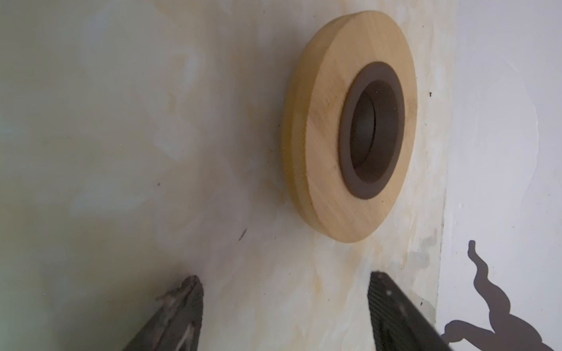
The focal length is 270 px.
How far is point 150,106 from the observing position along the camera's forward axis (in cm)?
8.0

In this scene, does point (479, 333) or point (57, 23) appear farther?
point (479, 333)

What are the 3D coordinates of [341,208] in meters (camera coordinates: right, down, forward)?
(0.026, 0.013, 0.118)

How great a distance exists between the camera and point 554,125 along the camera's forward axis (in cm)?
26.7

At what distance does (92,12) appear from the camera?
66mm

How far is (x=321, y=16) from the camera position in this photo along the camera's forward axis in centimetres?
12.2

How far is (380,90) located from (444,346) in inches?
3.92

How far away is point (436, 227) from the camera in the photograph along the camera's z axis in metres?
0.314

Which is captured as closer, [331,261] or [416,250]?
[331,261]

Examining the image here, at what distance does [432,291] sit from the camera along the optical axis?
34.2cm

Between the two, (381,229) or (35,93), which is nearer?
(35,93)

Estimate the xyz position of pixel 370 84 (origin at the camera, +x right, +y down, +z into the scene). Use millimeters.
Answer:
(43, -41, 122)

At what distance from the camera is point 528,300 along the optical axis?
0.338 m

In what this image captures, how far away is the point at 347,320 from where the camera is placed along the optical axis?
198 millimetres

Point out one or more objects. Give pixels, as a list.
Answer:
- wooden ring (350, 126)

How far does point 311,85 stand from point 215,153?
0.043 meters

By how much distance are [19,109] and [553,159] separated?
41.0cm
